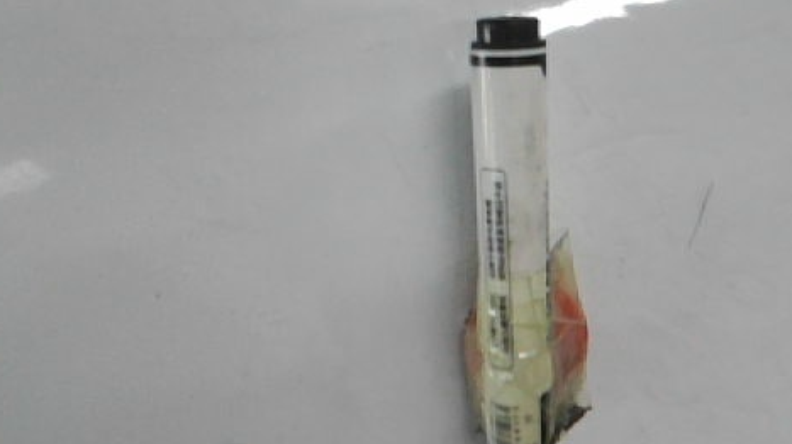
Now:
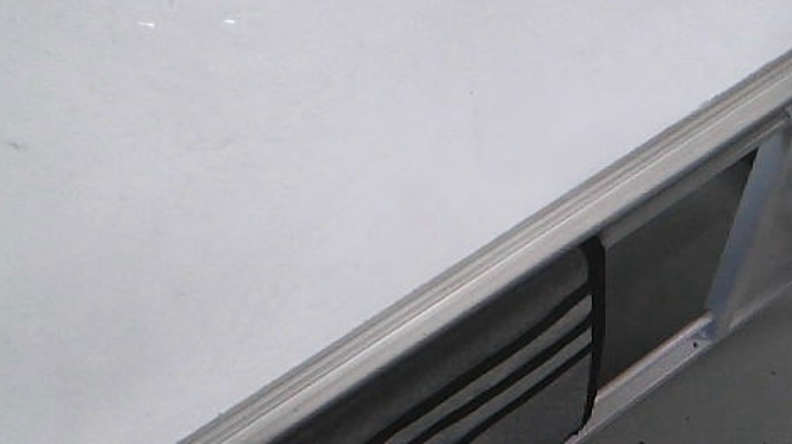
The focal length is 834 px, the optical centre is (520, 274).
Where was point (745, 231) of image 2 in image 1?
out of view
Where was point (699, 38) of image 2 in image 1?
out of view
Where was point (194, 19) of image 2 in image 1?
[703, 266]
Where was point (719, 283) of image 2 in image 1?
out of view
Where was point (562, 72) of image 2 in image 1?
out of view
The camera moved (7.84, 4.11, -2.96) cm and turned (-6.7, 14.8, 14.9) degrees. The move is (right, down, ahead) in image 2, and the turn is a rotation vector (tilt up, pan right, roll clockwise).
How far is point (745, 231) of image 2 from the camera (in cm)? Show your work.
Match in image 1: out of view, so can't triangulate
Estimated depth ≈ 58.9 cm
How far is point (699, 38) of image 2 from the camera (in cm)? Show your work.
Match in image 1: out of view, so can't triangulate
Estimated depth ≈ 32.1 cm
